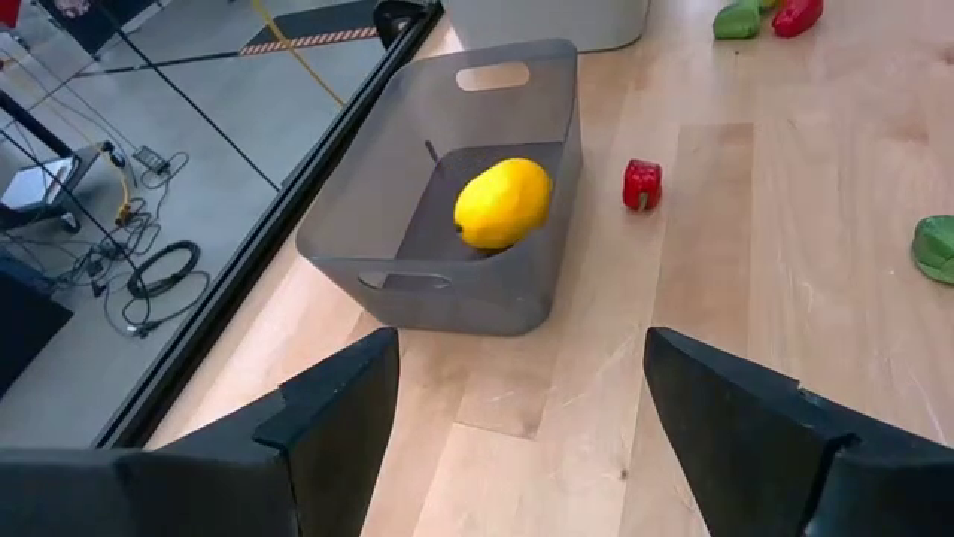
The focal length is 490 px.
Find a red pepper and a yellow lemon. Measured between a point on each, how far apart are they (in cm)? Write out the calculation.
Red pepper: at (644, 172), depth ≈ 30.4 cm
Yellow lemon: at (501, 206), depth ≈ 28.5 cm
Difference across the image ≈ 9.4 cm
Depth difference = 30.4 − 28.5 = 1.9 cm
Straight-line distance = √(difference across the image² + depth difference²) = √(9.4² + 1.9²) = 9.6 cm
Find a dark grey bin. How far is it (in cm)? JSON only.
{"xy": [379, 239], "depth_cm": 34.2}
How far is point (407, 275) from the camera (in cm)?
24.5
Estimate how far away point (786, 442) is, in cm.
6.4
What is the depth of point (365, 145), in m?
0.342
